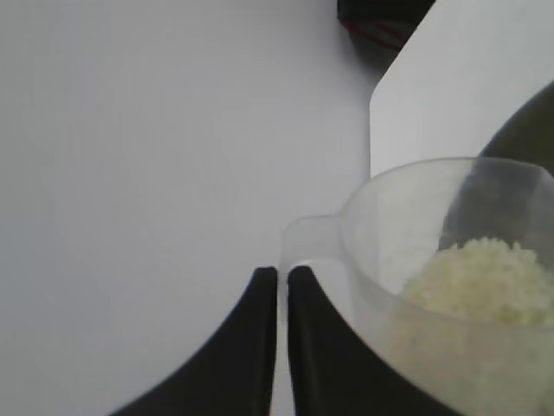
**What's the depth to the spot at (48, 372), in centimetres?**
42.8 cm or so.

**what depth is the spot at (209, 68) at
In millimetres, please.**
Roughly 802 mm from the viewpoint.

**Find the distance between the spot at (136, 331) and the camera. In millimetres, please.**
Estimated at 480 mm.

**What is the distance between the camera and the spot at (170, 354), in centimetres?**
I'd say 47.9 cm.

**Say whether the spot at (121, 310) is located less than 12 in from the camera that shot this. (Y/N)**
N

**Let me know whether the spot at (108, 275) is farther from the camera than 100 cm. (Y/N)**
N

